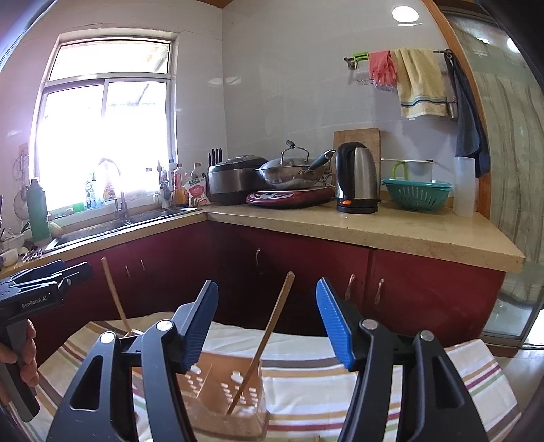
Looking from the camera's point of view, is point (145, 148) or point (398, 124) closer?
point (398, 124)

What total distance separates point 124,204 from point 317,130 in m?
1.166

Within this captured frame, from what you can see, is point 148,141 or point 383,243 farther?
point 148,141

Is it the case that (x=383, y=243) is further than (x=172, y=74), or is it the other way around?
(x=172, y=74)

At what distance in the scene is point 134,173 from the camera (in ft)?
3.878

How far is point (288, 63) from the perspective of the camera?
1002mm

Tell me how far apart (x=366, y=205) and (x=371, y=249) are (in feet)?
0.690

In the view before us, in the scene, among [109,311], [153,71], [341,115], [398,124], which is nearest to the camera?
[109,311]

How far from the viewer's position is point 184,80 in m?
1.211

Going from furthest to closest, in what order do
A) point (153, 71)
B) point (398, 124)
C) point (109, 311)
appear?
point (153, 71) > point (398, 124) > point (109, 311)

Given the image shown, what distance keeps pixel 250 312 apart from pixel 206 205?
2.036ft

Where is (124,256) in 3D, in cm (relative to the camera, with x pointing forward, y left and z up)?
(65.4, 53.5, -8.8)

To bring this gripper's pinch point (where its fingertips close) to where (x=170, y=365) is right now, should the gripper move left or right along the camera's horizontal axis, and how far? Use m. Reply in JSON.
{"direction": "left", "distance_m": 0.034}

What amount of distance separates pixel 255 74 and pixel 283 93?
0.347m

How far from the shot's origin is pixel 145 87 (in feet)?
3.613

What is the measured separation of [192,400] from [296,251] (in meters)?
0.504

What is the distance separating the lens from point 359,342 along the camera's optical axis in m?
0.066

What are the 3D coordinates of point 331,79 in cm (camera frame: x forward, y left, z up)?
(86.4, -35.7, 83.3)

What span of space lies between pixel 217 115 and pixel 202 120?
15.4 centimetres

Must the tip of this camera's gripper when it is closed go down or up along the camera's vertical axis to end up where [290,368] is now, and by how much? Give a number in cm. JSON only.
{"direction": "down", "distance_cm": 20.7}

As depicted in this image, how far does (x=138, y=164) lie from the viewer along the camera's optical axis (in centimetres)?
120.1

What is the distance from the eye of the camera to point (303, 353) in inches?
13.99

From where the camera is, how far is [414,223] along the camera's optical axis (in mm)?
458

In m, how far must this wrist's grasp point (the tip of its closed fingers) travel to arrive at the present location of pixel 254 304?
0.757

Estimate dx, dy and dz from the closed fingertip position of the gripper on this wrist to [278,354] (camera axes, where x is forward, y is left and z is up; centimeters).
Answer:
(23.1, -2.5, -20.4)

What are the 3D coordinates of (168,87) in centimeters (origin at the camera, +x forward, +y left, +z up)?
(121.7, 76.9, 115.2)

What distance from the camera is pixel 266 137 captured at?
1.292 meters
